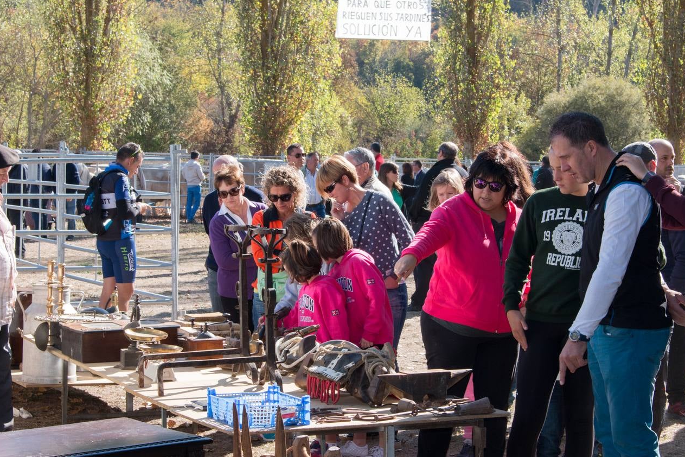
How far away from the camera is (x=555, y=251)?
12.3 feet

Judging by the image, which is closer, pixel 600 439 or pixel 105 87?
pixel 600 439

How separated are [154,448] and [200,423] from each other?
3.37 feet

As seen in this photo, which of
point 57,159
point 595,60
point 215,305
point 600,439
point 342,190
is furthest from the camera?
point 595,60

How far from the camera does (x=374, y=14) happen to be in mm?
14290

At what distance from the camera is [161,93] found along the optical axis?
41156 mm

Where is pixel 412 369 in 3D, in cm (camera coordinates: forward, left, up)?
(747, -62, -124)

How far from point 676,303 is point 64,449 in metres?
2.44

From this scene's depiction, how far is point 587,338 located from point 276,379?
4.63ft

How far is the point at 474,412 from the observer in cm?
337

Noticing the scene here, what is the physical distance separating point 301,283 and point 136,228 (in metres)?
4.46

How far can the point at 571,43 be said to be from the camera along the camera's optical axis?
4767 centimetres

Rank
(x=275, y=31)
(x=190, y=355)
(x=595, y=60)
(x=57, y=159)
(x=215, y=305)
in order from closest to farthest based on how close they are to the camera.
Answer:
(x=190, y=355) < (x=215, y=305) < (x=57, y=159) < (x=275, y=31) < (x=595, y=60)

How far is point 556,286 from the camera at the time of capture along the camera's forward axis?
3.73 meters

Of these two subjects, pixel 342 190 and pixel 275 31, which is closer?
pixel 342 190

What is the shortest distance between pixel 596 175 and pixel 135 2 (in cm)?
2508

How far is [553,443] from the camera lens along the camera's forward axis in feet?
14.3

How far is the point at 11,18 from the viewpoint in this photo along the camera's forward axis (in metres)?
37.4

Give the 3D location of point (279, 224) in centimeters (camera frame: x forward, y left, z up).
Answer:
(561, 42, 3)

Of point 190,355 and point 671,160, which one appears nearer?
point 190,355

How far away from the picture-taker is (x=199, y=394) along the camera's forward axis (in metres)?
4.01

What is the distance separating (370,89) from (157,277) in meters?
44.1

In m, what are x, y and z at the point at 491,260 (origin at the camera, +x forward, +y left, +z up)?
(4.06, -0.72, -0.16)
